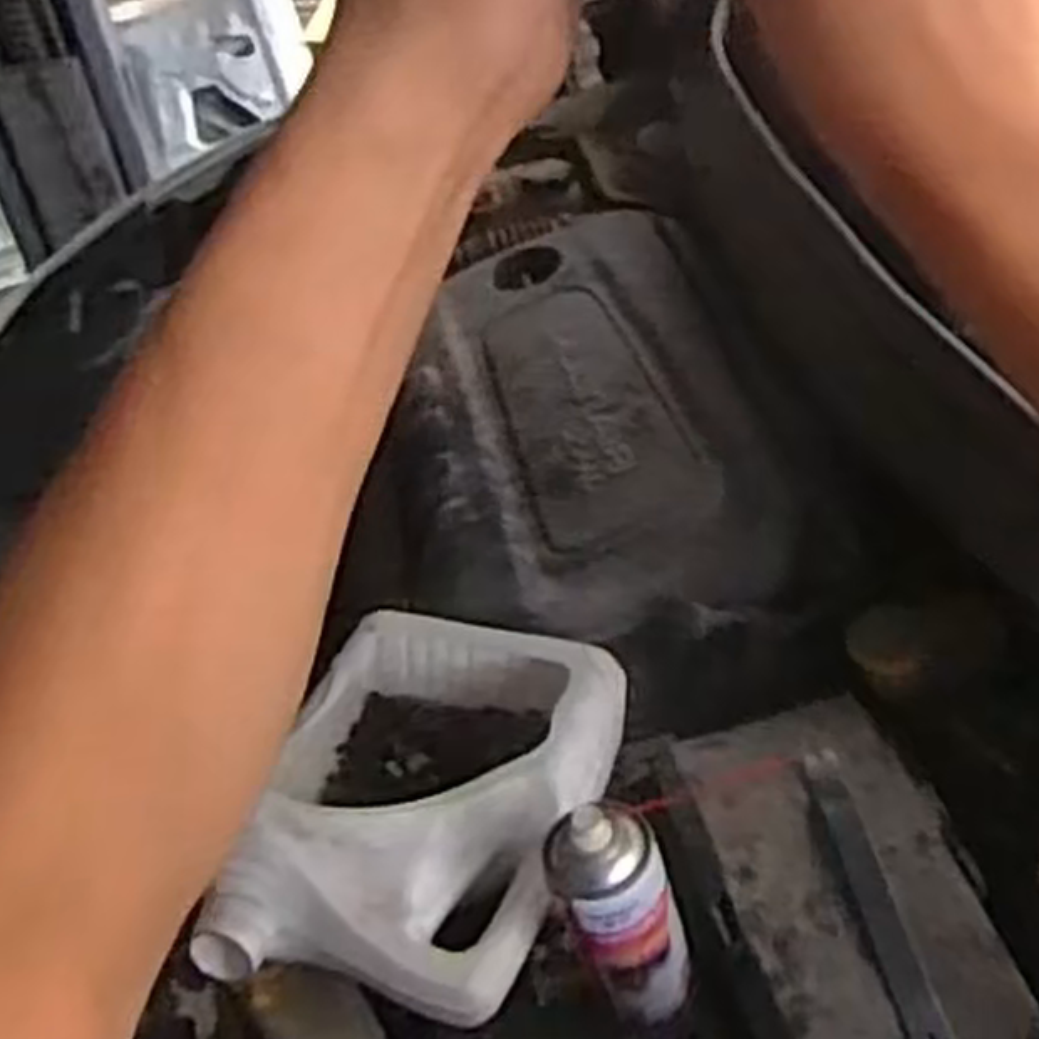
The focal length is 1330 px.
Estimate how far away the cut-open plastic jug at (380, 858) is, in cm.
87.6
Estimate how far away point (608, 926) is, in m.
0.730
